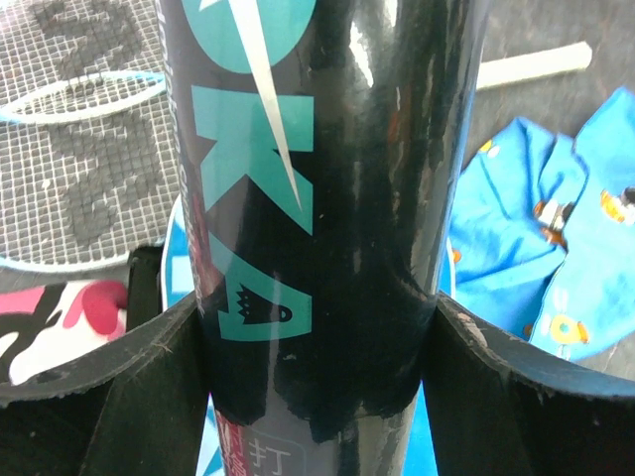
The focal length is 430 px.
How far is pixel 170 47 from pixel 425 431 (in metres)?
0.322

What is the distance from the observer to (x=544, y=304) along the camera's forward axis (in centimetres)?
34.4

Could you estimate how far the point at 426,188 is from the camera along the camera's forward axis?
8.7cm

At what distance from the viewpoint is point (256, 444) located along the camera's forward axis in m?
0.117

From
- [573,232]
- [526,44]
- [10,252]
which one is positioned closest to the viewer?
[10,252]

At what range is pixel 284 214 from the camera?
82mm

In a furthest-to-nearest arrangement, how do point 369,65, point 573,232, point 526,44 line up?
point 526,44
point 573,232
point 369,65

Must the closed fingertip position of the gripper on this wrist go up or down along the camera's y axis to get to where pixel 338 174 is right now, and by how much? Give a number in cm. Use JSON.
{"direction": "up", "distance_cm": 3.1}

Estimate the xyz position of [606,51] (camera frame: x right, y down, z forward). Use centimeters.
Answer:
(34.9, -22.6, 50.9)

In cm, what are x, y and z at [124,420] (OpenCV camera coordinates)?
(-3.3, 3.1, 7.3)

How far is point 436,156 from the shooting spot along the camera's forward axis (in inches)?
3.33

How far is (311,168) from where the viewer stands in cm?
7.7

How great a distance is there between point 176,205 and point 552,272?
0.316m

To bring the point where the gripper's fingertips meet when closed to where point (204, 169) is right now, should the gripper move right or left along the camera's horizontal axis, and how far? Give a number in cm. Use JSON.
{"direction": "left", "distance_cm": 2.2}

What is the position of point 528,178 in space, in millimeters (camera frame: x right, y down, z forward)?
(206, -59, 414)

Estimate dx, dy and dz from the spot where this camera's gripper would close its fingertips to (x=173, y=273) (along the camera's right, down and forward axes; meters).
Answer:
(-0.109, 0.007, 0.175)

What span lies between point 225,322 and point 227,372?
17 mm

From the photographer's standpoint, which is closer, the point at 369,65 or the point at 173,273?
the point at 369,65

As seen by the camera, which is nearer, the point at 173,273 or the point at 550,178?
the point at 173,273

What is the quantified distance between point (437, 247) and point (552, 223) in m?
0.344

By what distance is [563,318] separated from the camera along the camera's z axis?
1.129 ft

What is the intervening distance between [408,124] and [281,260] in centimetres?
3.6

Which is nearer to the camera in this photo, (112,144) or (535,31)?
(112,144)

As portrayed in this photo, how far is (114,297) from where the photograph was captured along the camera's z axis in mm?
329

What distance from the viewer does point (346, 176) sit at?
0.078 m

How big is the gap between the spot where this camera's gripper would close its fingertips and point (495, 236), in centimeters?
27.3

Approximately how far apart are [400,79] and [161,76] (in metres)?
0.410
